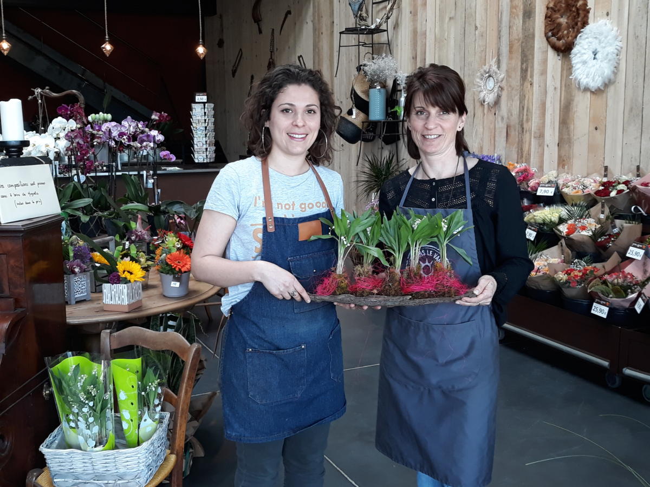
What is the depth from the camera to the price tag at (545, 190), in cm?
433.0
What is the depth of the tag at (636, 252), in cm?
348.0
